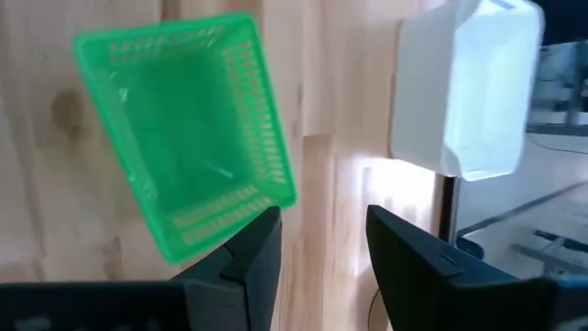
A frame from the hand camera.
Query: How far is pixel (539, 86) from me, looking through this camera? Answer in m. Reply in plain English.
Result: 2.623 metres.
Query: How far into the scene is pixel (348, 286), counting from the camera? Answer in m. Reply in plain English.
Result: Roughly 0.409 metres.
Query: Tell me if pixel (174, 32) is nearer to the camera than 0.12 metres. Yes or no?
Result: No.
